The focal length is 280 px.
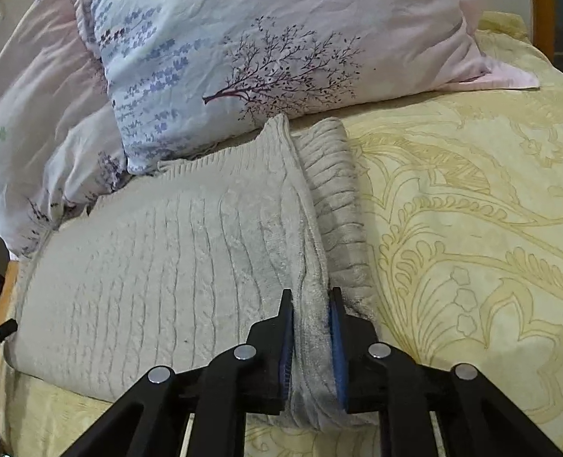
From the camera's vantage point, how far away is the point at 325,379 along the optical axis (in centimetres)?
9.2

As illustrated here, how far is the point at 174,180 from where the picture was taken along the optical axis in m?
0.257

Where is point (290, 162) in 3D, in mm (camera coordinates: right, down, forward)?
(6, -45, 187)

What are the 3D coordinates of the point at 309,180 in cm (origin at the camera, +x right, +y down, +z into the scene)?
(1.7, -3.0, 17.4)

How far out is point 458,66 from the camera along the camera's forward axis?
19.3 cm

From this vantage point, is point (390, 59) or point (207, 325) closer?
point (207, 325)

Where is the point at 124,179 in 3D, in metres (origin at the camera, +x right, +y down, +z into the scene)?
(-0.218, -0.066, 0.342)

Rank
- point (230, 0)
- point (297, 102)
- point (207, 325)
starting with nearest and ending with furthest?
point (207, 325), point (230, 0), point (297, 102)

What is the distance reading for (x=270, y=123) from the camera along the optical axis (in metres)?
0.226

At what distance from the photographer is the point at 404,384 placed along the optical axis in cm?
6.0

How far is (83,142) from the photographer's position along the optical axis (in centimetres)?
29.8

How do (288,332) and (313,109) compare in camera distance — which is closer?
(288,332)

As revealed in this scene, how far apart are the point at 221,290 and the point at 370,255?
0.086 metres

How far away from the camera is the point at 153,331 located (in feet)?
0.513

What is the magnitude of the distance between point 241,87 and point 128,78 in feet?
0.437

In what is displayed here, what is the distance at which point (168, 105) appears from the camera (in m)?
0.241

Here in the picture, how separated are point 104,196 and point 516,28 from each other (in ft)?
2.168

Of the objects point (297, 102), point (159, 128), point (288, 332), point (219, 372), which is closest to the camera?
point (219, 372)

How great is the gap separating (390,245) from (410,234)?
13 mm

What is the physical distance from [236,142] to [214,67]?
8.5 centimetres

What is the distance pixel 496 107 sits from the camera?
0.582ft

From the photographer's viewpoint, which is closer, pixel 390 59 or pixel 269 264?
pixel 269 264

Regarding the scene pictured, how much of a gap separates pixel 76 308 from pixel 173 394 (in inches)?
7.41
